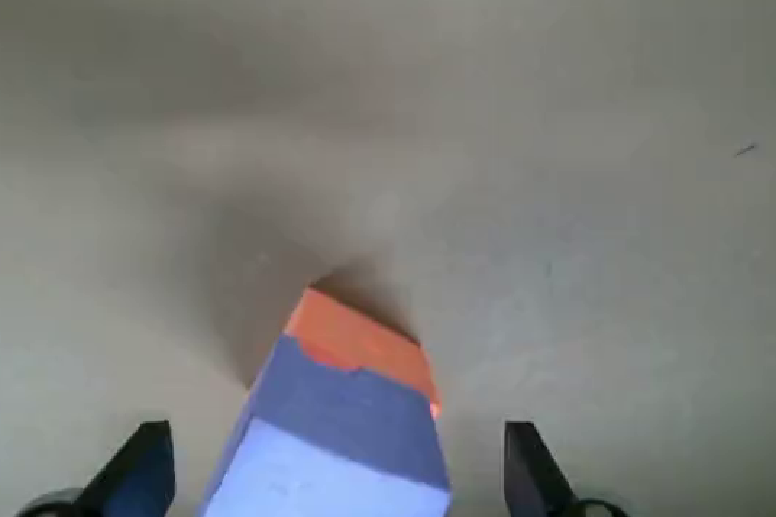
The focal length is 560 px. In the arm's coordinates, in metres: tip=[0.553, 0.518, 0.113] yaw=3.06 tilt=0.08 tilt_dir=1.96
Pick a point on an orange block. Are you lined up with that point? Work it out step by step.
Orange block: at (358, 335)
Going straight down, the gripper lands at: (343, 426)
Offset right in the image ≈ 0.004 m
Offset up in the image ≈ -0.003 m
Image right, in the arm's axes = (cos(yaw), sin(yaw)) = (cos(3.06), sin(3.06)) = (-0.997, 0.082)
Image up, in the arm's axes = (-sin(yaw), cos(yaw)) = (-0.082, -0.997)
Move = offset right · image right + offset up · image up = 0.004 · (-0.997, 0.082) + (-0.003) · (-0.082, -0.997) = (-0.004, 0.003) m
New position = tip + move = (0.553, 0.518) + (-0.004, 0.003) = (0.549, 0.521) m
Length of the move = √((-0.004)² + 0.003²) = 0.005 m
Lined up (within 0.02 m)? 0.005 < 0.02, so yes
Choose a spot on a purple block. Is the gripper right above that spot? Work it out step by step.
Purple block: at (330, 459)
Going straight down, the gripper lands at: (343, 426)
Offset right in the image ≈ -0.003 m
Offset up in the image ≈ 0.002 m
Image right, in the arm's axes = (cos(yaw), sin(yaw)) = (cos(3.06), sin(3.06)) = (-0.997, 0.082)
Image up, in the arm's axes = (-sin(yaw), cos(yaw)) = (-0.082, -0.997)
Move = offset right · image right + offset up · image up = -0.003 · (-0.997, 0.082) + 0.002 · (-0.082, -0.997) = (0.003, -0.002) m
New position = tip + move = (0.553, 0.518) + (0.003, -0.002) = (0.556, 0.516) m
Length of the move = √(0.003² + (-0.002)²) = 0.004 m
Lined up (within 0.02 m)? 0.004 < 0.02, so yes
